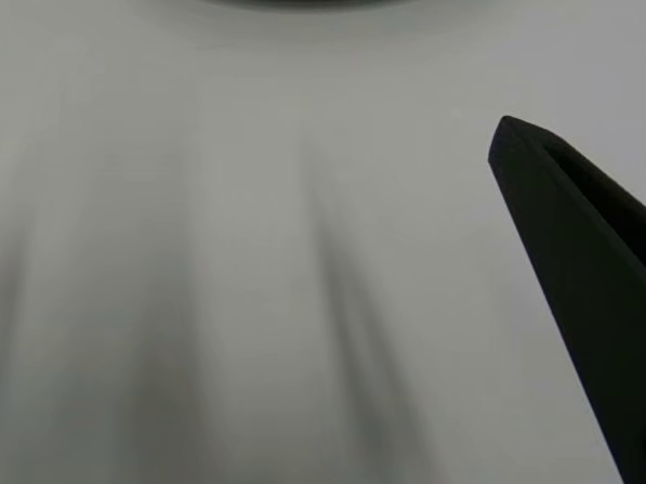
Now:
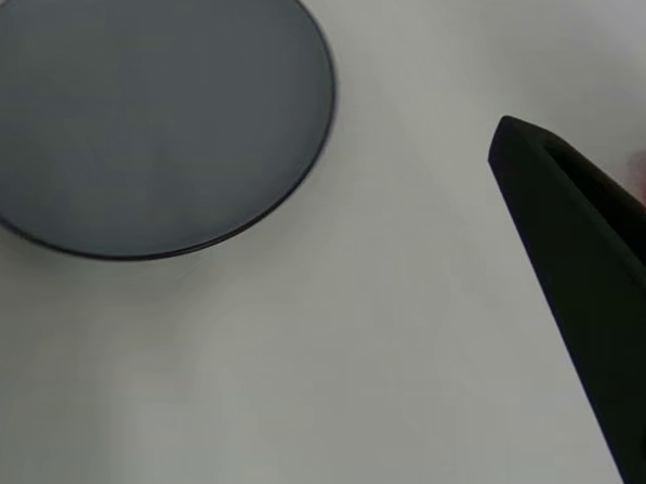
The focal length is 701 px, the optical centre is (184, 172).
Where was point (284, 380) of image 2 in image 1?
[437, 110]
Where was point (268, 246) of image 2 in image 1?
[432, 16]
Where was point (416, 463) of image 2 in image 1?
hidden
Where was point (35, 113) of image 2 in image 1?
out of view
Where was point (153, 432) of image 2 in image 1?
[272, 129]
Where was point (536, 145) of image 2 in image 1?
on the gripper
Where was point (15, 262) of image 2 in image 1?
[154, 2]
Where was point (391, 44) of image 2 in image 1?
out of view
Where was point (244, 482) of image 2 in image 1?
[375, 181]
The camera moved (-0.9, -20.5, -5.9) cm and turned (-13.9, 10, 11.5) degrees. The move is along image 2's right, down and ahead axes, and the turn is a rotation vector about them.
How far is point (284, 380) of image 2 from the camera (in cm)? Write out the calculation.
Same point in image 1: (437, 110)
Lens distortion: small
Without the rotation = (437, 110) rotated by (13.9, -10, -11.5) degrees = (282, -100)
Disparity in y = -100 - 380 = -480 px
Pixels from centre = -100 - 172 = -272 px
Depth = (focal length * move down - pixels from centre * move ahead) / disparity = (701 * (-20.5) - (-272) * (-5.9)) / (-480) = (-14370.5 - 1604.8) / (-480) = -15975.3 / (-480) = 33.3 cm
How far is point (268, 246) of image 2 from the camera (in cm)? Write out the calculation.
Same point in image 1: (432, 16)
Lens distortion: small
Without the rotation = (432, 16) rotated by (13.9, -10, -11.5) degrees = (263, -203)
Disparity in y = -203 - 246 = -449 px
Pixels from centre = -203 - 172 = -375 px
Depth = (focal length * move down - pixels from centre * move ahead) / disparity = (701 * (-20.5) - (-375) * (-5.9)) / (-449) = (-14370.5 - 2212.5) / (-449) = -16583 / (-449) = 36.9 cm
